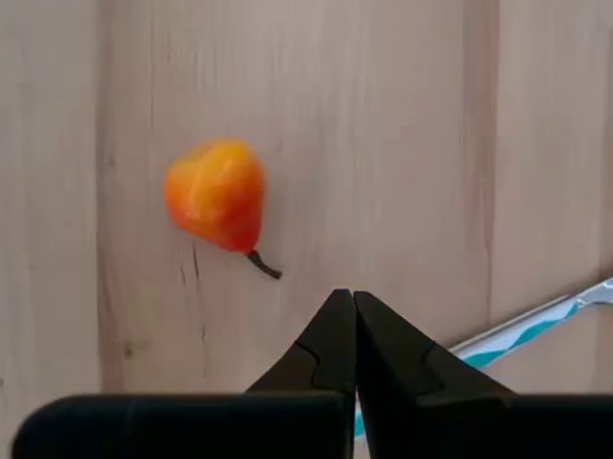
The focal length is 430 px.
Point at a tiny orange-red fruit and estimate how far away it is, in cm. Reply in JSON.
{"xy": [215, 179], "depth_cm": 11.6}
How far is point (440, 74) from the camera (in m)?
0.150
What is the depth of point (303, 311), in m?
0.146
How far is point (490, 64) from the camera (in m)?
0.153
